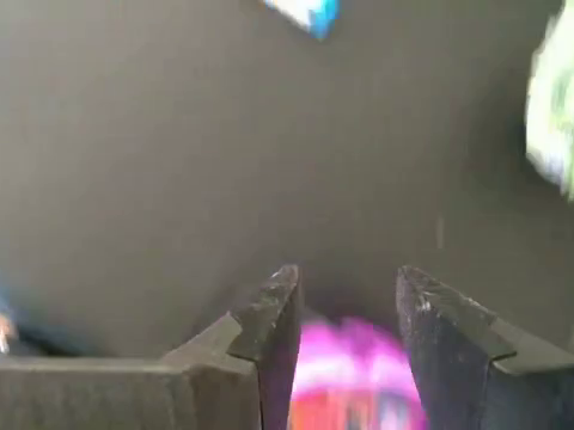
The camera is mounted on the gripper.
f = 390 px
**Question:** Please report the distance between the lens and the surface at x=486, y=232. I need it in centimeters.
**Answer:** 33.3 cm

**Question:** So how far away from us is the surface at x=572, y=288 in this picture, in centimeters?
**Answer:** 33.4 cm

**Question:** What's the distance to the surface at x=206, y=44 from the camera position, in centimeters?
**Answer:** 32.9 cm

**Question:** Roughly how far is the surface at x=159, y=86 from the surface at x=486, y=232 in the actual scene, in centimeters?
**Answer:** 30.9 cm

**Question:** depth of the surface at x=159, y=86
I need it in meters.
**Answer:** 0.330 m

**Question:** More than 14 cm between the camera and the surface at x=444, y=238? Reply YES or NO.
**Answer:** YES

